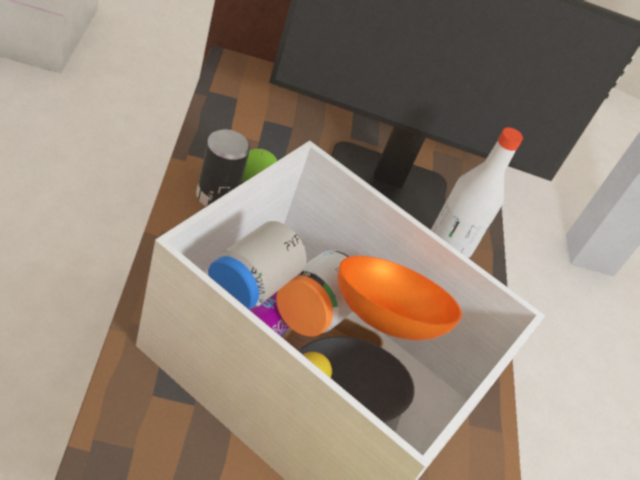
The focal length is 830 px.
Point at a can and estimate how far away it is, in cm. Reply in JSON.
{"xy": [222, 165], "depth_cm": 126.2}
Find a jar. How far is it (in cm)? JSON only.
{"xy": [259, 263], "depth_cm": 98.4}
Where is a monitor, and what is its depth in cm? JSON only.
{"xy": [455, 80], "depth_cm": 129.5}
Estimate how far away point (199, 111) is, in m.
1.49
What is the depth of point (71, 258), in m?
2.07
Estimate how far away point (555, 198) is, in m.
2.76
